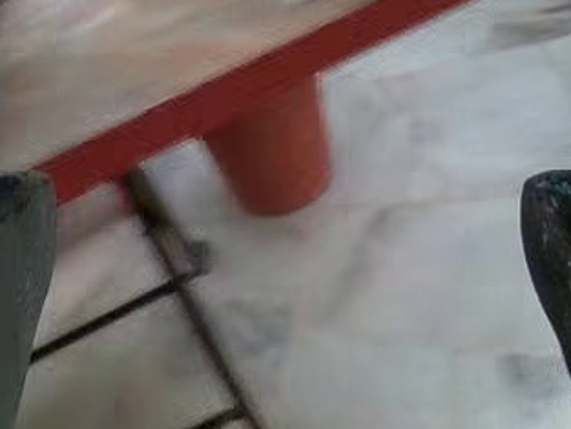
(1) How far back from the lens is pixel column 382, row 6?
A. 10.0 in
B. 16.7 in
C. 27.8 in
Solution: A.
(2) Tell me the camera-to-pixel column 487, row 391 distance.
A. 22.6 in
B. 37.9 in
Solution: B.
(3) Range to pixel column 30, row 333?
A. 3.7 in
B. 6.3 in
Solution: A.
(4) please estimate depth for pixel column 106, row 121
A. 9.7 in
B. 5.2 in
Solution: A.
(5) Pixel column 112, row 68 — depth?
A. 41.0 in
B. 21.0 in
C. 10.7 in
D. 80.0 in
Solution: C.
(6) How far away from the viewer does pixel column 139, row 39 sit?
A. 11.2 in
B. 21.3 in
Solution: A.
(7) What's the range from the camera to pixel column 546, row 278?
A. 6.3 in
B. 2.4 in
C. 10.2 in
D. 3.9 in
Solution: D.
